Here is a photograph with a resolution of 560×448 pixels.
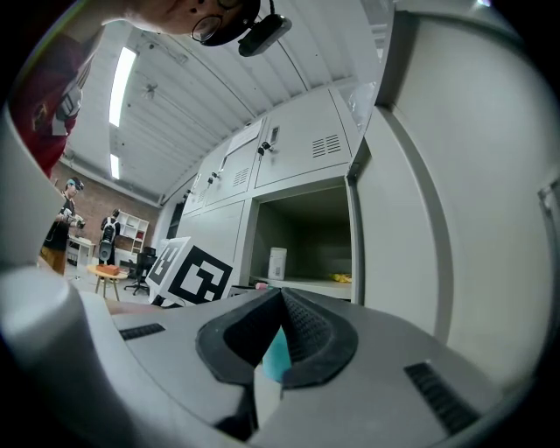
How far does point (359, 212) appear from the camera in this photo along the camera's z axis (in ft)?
0.681

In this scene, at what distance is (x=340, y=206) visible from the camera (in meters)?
0.408

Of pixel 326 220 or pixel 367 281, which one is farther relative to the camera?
pixel 326 220

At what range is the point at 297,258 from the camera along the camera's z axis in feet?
2.165

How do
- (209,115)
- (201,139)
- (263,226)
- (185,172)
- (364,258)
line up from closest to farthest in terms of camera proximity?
(364,258) → (263,226) → (209,115) → (201,139) → (185,172)

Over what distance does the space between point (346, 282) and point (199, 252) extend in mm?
367

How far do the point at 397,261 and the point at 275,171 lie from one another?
13.00 inches

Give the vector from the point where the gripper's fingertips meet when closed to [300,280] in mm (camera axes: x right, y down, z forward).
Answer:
(62, 114, 254)

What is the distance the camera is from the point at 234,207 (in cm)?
39.6

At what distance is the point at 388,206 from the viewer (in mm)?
106

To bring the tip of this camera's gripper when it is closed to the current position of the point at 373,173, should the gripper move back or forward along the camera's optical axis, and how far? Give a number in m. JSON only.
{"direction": "forward", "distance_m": 0.050}

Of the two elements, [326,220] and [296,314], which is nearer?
[296,314]

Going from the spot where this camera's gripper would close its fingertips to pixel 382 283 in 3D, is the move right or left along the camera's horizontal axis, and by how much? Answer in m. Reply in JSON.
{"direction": "right", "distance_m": 0.123}

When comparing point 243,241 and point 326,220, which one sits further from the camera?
point 326,220

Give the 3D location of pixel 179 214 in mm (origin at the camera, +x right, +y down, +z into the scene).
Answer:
(-2775, -204, 3094)

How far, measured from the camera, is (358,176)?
0.691 feet

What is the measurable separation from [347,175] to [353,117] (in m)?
0.340

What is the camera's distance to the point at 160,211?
3441 millimetres

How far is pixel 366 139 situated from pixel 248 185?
1.084 feet

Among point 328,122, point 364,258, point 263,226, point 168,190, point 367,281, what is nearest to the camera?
point 367,281

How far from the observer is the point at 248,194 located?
376 mm

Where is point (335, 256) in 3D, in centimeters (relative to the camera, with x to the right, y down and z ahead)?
(24.9, 15.9, 57.3)

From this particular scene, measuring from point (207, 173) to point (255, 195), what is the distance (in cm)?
48.3

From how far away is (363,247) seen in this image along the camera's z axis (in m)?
0.188

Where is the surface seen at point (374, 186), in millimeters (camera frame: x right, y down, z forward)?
(127, -49, 157)

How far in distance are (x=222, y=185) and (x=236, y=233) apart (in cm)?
25.1

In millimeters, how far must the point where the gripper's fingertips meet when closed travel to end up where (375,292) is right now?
132
